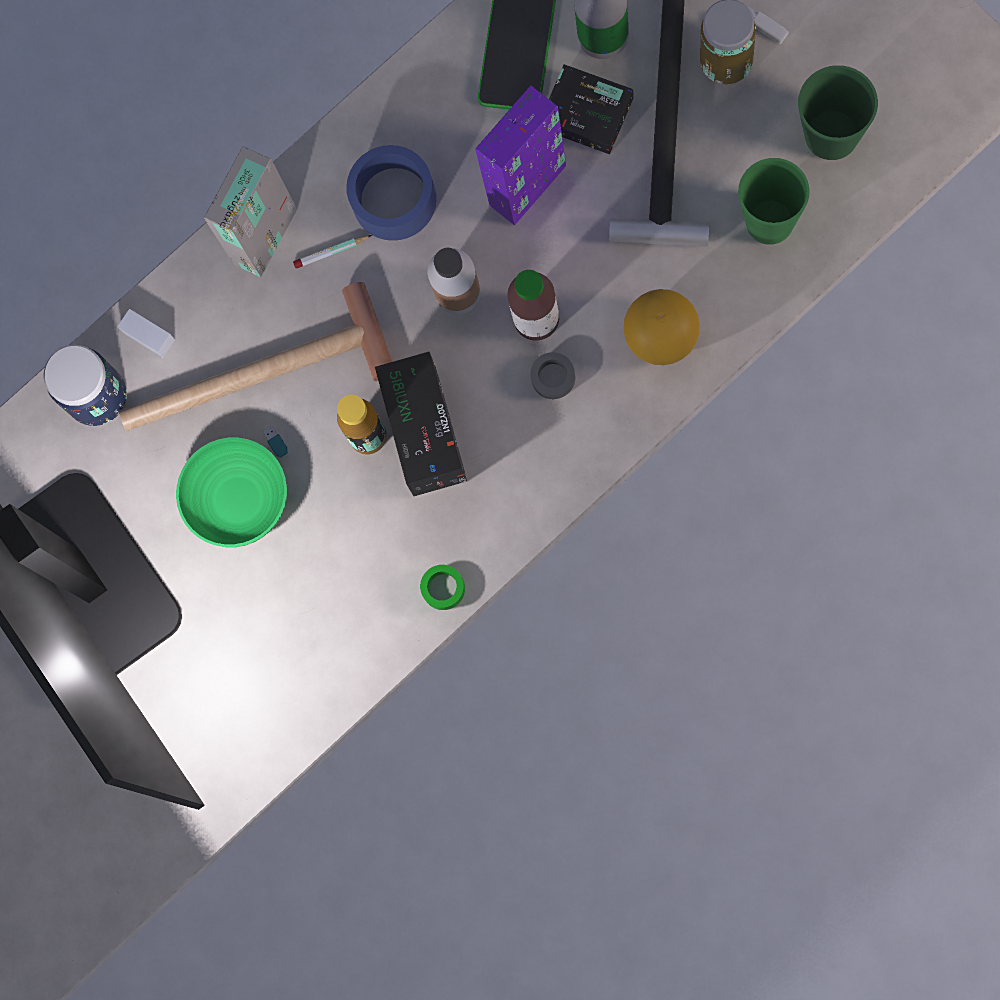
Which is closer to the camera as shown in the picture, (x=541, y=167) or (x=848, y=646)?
(x=541, y=167)

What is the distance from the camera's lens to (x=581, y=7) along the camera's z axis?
2452 mm

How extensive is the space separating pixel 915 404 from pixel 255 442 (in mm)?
1247

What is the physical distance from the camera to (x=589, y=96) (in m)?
2.52

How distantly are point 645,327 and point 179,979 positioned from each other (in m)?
1.36

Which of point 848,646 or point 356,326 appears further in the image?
point 848,646

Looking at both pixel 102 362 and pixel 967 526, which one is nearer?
pixel 102 362

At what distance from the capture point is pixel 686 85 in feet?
8.34

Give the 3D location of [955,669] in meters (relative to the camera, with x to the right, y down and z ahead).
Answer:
(0.661, 0.246, 3.249)

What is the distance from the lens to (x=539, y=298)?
2.38 metres

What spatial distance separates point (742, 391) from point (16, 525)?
4.696 ft

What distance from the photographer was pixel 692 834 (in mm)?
3232

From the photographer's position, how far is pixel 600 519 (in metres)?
3.33

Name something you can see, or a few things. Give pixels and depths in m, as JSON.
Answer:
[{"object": "box", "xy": [590, 108], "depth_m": 2.514}, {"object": "cup", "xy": [772, 199], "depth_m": 2.500}]

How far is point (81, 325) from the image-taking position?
11.333 feet

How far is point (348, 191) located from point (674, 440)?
986 mm

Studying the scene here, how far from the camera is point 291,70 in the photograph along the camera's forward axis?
3.51 m

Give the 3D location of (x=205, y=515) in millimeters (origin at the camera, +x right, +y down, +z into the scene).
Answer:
(-326, 17, 2477)
